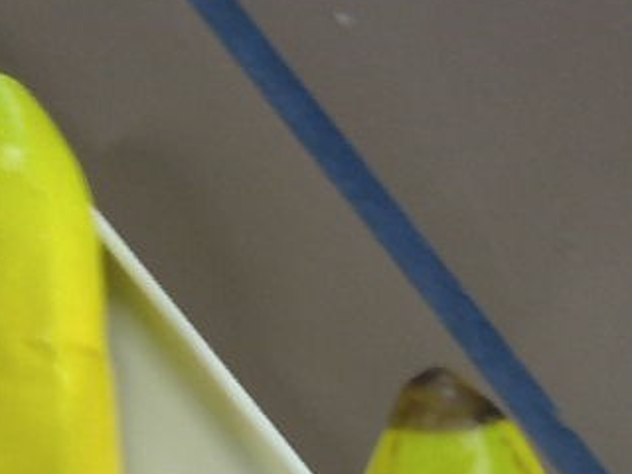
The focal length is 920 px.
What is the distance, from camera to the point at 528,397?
22.8 cm

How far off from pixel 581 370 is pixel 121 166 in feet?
0.415

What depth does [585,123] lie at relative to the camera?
0.240 metres

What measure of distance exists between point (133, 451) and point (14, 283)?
6.1 cm

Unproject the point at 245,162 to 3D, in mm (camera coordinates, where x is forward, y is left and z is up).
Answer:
(234, 17, 18)

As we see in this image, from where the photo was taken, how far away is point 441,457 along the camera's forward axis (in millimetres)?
132

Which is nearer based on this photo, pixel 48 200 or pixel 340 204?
pixel 48 200

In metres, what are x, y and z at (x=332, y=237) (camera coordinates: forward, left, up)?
(0.232, -0.004, 0.000)

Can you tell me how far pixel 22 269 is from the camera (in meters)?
0.178

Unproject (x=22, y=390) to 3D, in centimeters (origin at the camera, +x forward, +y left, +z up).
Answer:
(17.3, 5.4, -2.8)

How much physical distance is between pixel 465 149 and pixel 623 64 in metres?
0.050

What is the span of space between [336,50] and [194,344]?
0.083 m

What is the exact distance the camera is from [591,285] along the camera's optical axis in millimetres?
234

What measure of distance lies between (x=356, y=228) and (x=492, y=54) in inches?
2.32

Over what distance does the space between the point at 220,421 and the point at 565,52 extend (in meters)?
0.131

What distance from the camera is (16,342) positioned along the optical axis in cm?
17.4

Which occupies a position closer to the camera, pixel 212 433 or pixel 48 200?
pixel 48 200

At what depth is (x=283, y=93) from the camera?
237mm

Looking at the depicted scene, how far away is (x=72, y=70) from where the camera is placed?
23.5cm

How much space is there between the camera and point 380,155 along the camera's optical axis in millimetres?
236

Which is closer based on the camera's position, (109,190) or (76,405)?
(76,405)
